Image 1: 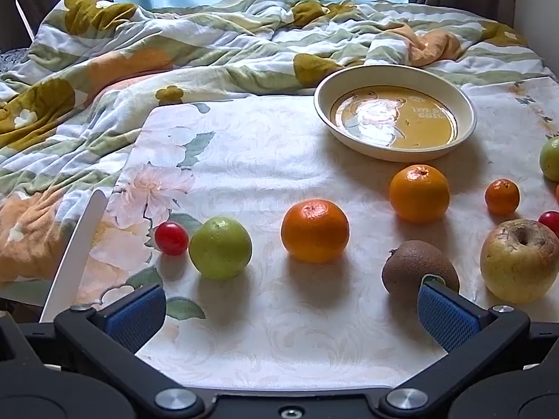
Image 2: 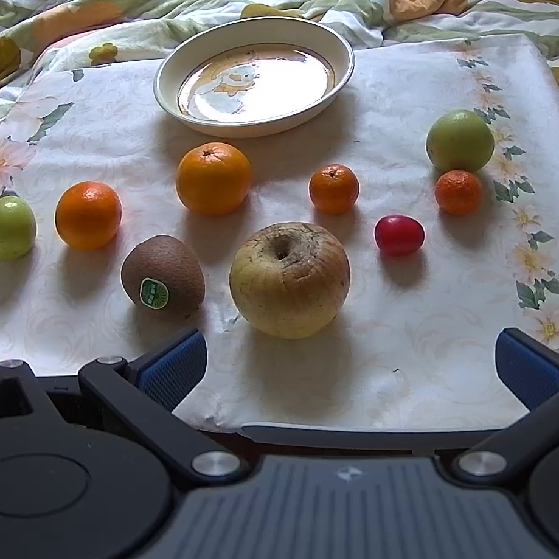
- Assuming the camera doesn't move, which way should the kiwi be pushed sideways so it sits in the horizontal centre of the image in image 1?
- Left.
